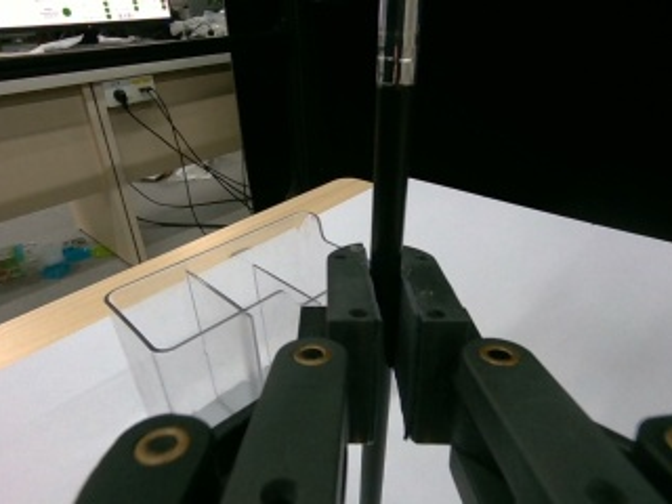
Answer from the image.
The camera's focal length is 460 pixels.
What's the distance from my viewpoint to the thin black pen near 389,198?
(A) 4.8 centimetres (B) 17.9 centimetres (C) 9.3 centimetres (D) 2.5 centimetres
C

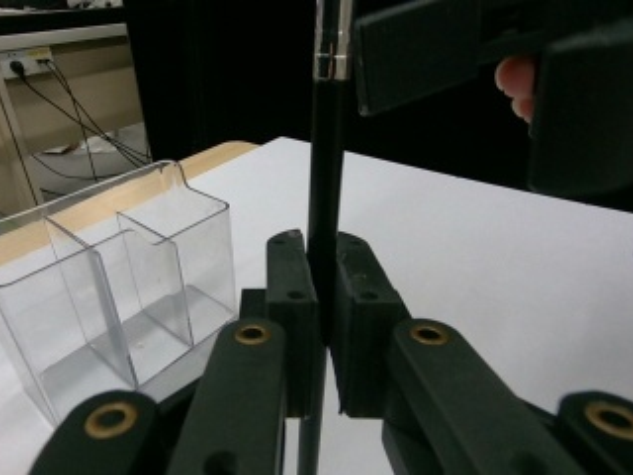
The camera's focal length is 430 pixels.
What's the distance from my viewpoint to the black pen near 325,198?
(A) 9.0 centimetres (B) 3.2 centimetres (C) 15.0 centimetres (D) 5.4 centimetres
A

